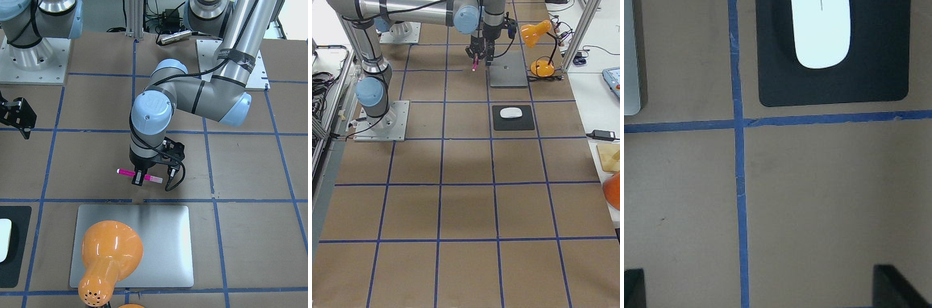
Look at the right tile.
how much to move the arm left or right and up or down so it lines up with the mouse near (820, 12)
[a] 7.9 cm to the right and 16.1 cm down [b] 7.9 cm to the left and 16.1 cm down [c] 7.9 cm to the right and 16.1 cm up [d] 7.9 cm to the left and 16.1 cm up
c
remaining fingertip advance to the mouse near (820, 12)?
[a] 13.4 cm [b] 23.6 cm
b
